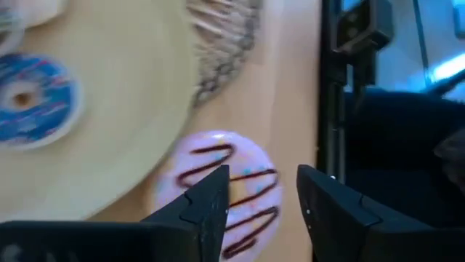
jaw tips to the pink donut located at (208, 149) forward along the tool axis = 33 millimeters.
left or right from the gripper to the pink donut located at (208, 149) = Left.
